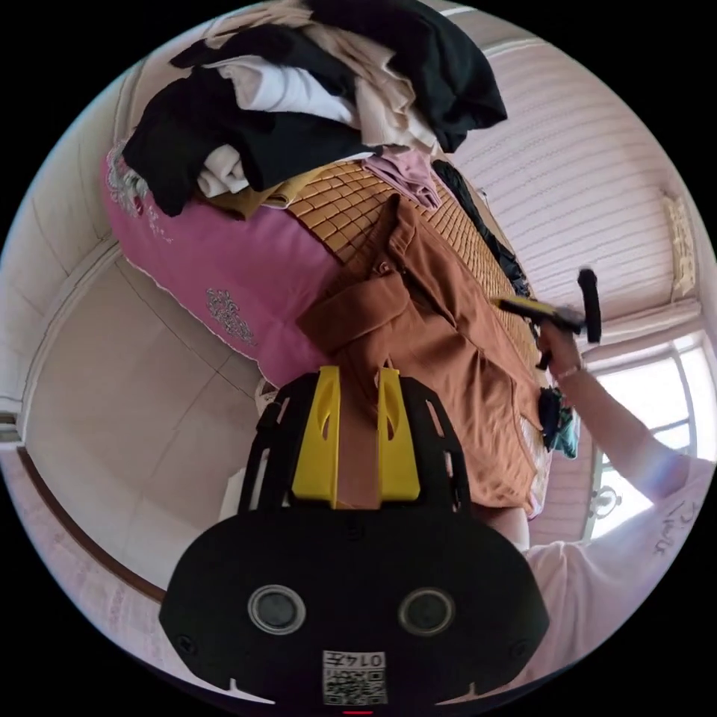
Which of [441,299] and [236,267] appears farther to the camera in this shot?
[441,299]

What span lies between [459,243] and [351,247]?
1.822 feet

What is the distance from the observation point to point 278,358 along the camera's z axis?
0.346 metres

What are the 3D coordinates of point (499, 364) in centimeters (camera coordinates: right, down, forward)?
(46.1, -0.1, 61.5)

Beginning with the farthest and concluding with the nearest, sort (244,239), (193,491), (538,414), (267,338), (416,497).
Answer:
(538,414) → (193,491) → (267,338) → (244,239) → (416,497)

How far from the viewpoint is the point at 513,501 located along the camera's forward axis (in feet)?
1.820

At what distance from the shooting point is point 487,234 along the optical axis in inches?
36.60

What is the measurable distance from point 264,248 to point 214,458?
725mm

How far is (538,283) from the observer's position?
188.2cm

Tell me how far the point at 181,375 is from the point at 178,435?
8.37 inches

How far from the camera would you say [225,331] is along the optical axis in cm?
40.5

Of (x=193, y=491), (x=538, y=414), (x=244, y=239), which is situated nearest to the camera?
(x=244, y=239)

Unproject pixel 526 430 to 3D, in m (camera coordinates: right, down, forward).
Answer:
(0.734, 0.294, 0.737)

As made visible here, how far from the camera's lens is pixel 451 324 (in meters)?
0.410

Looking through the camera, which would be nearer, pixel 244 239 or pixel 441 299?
pixel 244 239

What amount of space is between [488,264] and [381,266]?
86.0 centimetres

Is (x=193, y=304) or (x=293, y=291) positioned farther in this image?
(x=193, y=304)

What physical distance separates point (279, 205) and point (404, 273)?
0.245m

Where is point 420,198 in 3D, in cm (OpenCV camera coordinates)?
(17.8, -50.3, 50.2)

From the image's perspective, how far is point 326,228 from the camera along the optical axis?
30.1cm

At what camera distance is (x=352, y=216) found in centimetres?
33.9

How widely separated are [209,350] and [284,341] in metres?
0.577

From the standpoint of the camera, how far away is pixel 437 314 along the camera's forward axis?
0.385 meters
